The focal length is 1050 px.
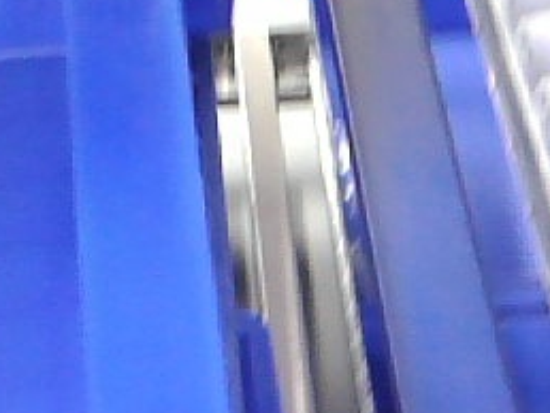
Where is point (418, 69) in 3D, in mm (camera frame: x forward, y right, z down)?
(408, 53, -51)

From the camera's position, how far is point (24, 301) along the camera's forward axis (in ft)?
0.97

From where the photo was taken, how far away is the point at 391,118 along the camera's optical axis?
0.40 metres

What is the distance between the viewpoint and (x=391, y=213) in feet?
1.22

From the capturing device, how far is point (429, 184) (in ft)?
1.25

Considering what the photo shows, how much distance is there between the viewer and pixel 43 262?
306mm

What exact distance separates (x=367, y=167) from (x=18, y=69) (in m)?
0.13

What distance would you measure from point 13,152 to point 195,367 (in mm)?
211

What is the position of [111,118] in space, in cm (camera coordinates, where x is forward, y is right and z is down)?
(14.4, -2.2, -1.2)

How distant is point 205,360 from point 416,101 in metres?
0.29

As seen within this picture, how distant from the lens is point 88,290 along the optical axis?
12.5cm

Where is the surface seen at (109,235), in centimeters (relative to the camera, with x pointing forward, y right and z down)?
(12.8, -2.0, 0.4)

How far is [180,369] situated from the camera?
0.12 m

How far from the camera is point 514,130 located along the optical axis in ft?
1.54

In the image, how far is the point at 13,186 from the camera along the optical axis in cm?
30.7
